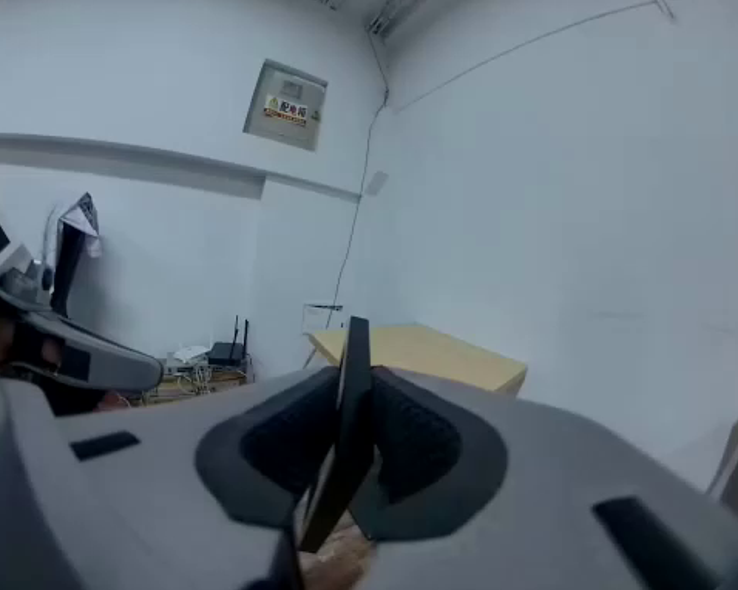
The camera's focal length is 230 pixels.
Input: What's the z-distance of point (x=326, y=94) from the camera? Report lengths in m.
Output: ~1.18 m
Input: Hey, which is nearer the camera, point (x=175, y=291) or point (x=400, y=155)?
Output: Point (x=175, y=291)
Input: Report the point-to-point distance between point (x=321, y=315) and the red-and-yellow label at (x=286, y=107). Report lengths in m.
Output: ~1.37 m
